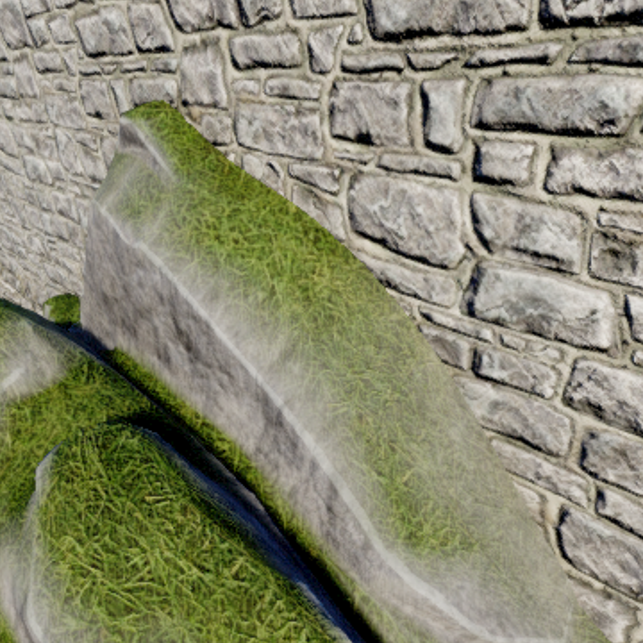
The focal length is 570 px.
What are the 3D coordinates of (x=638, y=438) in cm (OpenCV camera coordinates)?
(178, 68, 359)

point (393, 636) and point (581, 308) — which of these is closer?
point (581, 308)

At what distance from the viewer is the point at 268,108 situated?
428 cm

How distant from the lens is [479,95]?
10.7 ft

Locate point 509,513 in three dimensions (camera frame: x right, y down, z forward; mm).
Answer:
(1315, 1396, 4341)

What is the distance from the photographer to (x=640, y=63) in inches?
109

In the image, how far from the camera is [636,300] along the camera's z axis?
324cm

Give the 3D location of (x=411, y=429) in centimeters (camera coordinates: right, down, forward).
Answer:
(60, 77, 414)

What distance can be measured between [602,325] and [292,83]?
98.1 inches

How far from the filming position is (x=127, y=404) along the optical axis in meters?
4.29

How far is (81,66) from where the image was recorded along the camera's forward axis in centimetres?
571

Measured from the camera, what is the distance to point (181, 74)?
15.6 feet

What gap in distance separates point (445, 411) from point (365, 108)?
215 cm

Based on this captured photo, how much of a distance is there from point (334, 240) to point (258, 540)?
7.44 ft

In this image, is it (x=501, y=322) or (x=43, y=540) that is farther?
(x=501, y=322)

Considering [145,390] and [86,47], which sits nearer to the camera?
[145,390]

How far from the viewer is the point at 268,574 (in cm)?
291

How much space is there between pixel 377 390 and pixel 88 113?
14.7 feet

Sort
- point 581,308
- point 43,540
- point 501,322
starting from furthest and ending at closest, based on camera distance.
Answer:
point 501,322 → point 581,308 → point 43,540

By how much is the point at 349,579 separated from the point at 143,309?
2711 mm

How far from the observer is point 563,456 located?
13.1 ft

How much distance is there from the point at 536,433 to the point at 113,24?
4.87m

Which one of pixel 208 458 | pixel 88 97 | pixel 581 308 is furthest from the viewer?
pixel 88 97
